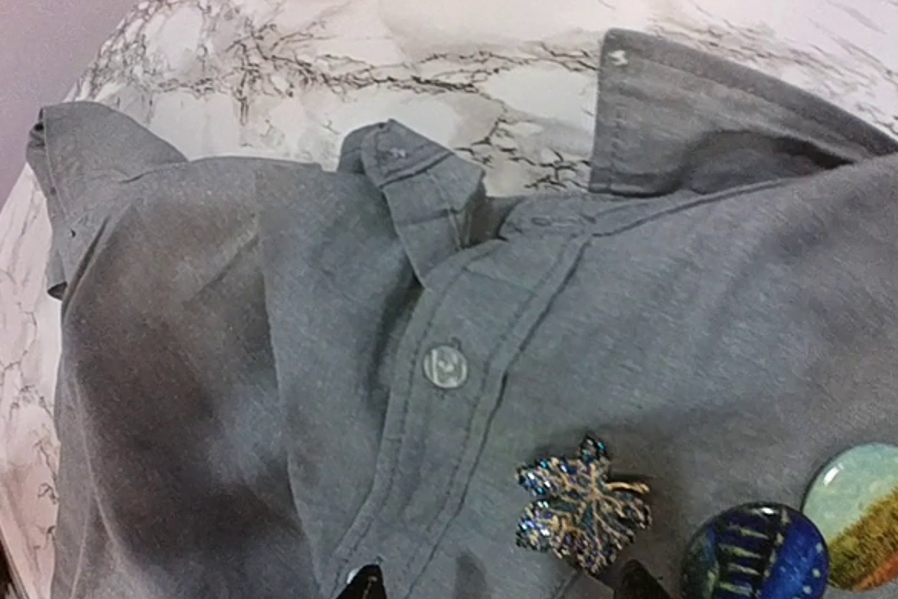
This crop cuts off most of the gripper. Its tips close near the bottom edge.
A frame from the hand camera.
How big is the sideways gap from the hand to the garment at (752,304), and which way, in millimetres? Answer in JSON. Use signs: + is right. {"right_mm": 63}
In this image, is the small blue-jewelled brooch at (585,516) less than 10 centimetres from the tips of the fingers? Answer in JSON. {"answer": true}
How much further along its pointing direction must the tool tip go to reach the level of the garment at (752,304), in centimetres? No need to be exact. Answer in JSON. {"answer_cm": 5}
